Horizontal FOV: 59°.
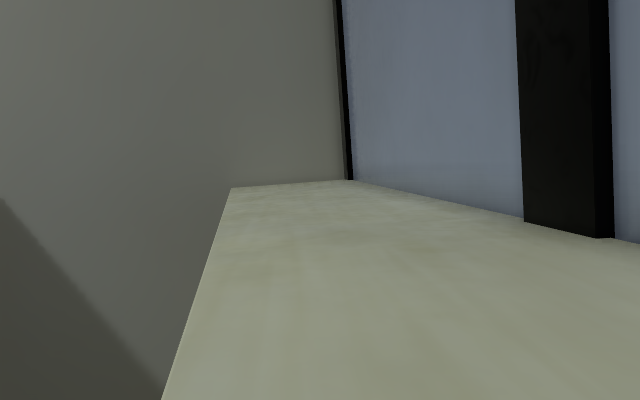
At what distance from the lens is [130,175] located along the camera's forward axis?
105.0 cm

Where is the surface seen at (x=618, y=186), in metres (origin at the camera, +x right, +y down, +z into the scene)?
(0.154, -0.007, 0.292)

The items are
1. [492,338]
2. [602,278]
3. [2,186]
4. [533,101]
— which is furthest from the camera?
[2,186]

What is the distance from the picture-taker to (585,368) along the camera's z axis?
0.136m

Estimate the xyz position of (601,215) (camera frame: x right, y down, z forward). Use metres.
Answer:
(0.148, 0.008, 0.297)

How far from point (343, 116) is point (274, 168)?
16.2cm

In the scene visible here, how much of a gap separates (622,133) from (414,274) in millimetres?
135

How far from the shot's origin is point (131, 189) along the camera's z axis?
1.052 meters

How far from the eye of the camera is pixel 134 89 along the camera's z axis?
103.8 cm

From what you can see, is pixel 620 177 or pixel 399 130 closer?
pixel 620 177

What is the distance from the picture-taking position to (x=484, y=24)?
434mm

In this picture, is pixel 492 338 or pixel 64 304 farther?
pixel 64 304

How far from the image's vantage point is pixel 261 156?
1060 mm

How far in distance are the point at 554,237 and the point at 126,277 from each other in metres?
0.910

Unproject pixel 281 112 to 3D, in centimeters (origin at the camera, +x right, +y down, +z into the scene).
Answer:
(-7.2, -16.3, 105.5)

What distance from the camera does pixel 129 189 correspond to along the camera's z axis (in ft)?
3.452

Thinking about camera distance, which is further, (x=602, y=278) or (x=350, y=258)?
(x=350, y=258)

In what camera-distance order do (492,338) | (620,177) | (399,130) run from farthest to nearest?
(399,130)
(620,177)
(492,338)

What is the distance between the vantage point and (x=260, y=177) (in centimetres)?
106.3

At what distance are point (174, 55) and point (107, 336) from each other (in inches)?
21.35

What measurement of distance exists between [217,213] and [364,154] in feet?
1.045

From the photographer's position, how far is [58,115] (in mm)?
1034

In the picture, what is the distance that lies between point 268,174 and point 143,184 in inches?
9.16
